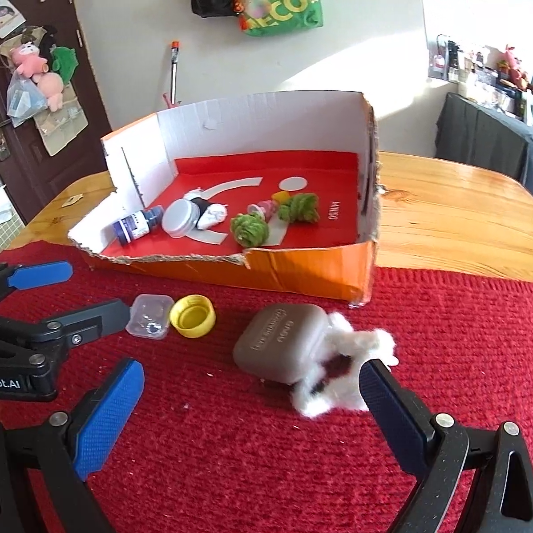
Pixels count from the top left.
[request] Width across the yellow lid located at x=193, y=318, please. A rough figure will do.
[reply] 3 cm
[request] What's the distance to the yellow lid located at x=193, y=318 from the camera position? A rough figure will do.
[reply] 19 cm
